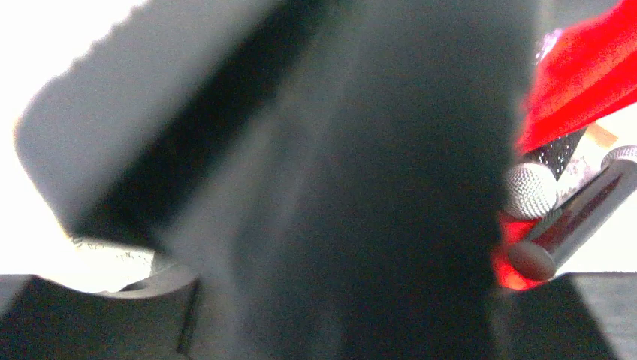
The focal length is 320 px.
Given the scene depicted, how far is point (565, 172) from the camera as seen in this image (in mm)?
353

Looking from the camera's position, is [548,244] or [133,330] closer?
[133,330]

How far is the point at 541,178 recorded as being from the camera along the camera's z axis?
0.28m

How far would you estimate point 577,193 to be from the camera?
29.3 cm

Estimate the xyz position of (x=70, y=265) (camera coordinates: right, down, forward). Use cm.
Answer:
(-17.8, 5.9, 22.9)

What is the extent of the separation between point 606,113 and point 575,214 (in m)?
0.09

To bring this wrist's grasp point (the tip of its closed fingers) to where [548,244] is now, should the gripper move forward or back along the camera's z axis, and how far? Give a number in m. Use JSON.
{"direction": "forward", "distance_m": 0.097}

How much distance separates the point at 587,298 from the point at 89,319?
0.06 metres

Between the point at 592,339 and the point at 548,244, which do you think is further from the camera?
the point at 548,244

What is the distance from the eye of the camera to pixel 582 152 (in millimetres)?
383

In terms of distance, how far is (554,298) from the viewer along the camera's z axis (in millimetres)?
40

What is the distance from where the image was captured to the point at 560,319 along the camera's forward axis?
3.9cm

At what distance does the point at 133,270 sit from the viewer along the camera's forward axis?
0.23 m

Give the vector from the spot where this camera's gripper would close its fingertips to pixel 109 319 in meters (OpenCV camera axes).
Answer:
(-0.029, 0.001, -0.102)

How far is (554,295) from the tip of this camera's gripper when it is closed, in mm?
114

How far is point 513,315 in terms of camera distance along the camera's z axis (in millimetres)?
47

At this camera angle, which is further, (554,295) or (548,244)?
(548,244)

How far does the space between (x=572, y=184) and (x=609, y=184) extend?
0.133ft

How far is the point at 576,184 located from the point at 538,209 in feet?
0.36

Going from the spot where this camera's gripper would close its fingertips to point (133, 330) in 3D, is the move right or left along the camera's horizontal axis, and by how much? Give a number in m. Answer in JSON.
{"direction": "left", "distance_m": 0.028}

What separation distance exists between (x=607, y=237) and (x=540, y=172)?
0.10 metres

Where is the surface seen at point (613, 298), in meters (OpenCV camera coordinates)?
(0.030, 0.012, 0.033)

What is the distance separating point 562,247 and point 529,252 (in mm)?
26

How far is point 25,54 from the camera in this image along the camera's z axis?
0.30 meters

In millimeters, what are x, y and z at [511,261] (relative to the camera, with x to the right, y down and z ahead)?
(158, 64, 263)
